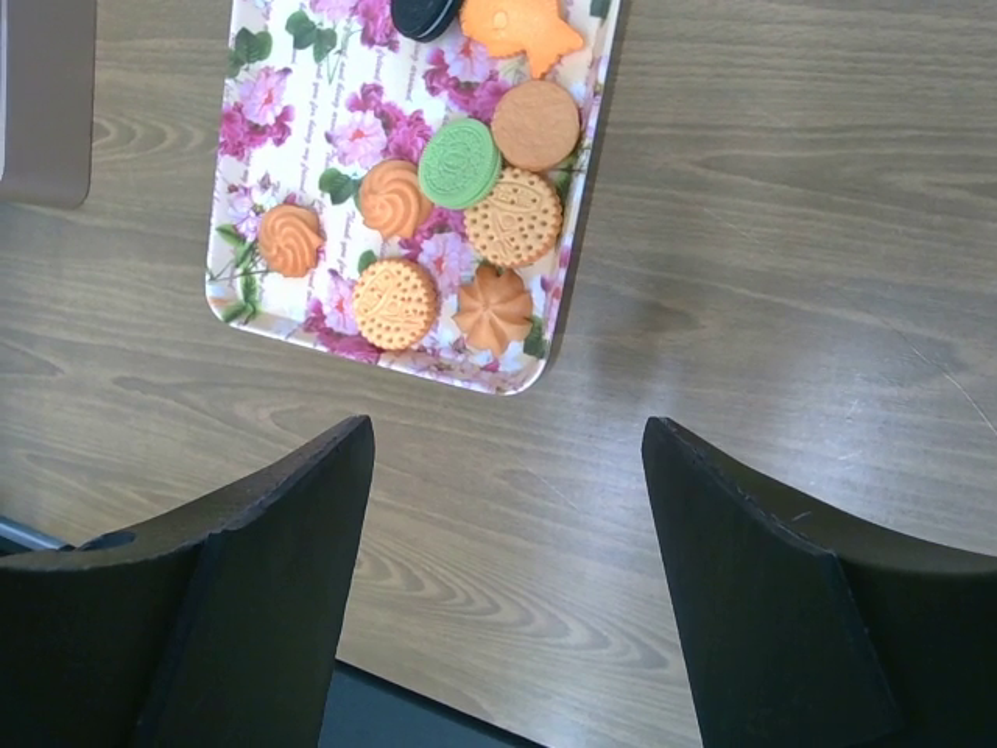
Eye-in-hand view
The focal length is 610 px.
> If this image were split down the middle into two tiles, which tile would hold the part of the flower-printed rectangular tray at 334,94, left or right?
left
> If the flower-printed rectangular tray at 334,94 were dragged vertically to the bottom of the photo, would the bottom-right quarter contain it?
no
